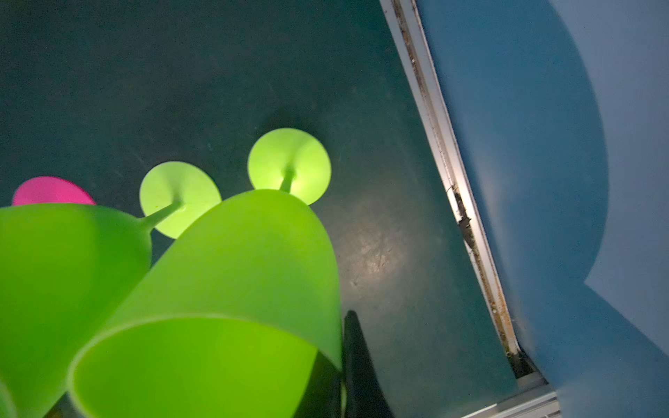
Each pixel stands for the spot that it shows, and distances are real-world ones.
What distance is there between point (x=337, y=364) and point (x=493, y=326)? ~32.0 cm
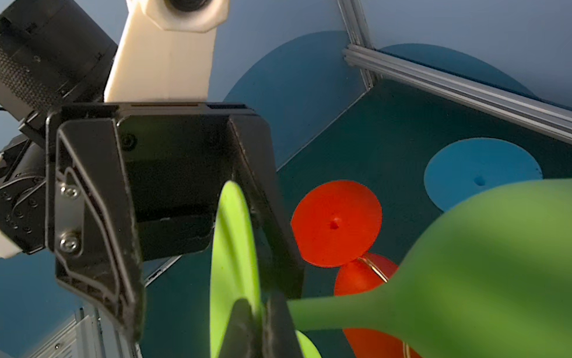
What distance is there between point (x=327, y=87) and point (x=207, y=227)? ~74.8 cm
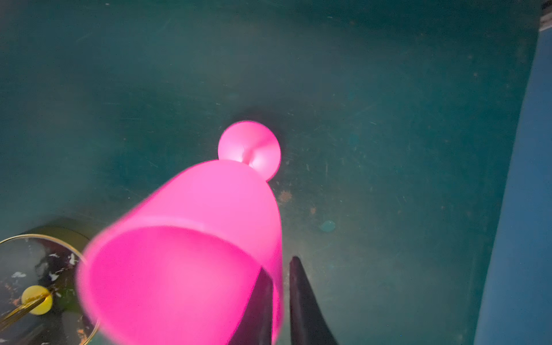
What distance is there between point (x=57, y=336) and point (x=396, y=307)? ~43.9 cm
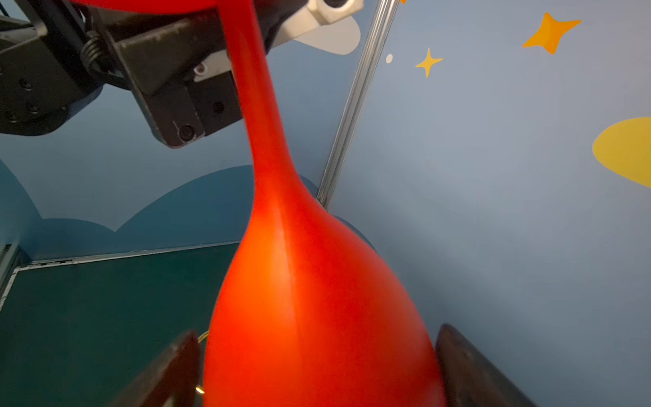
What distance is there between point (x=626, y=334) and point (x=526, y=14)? ~43.6 cm
